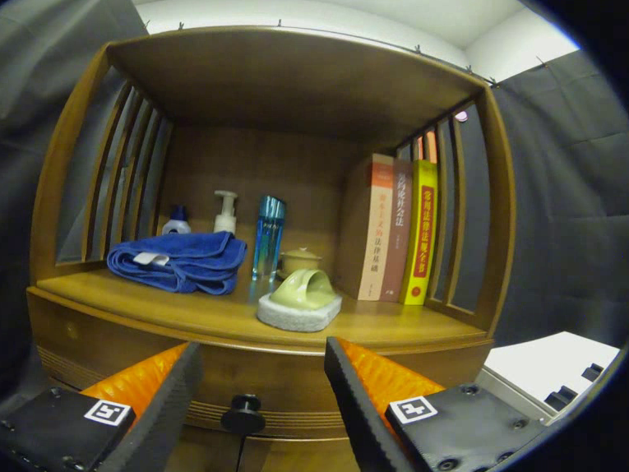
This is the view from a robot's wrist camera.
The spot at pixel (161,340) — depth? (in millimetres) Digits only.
201
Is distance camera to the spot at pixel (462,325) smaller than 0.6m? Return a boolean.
true
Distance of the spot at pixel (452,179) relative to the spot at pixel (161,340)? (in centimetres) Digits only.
49.3
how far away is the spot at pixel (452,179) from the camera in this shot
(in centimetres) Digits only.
41.8
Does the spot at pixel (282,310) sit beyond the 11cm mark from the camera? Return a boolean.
true
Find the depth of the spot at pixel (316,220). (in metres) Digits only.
0.608
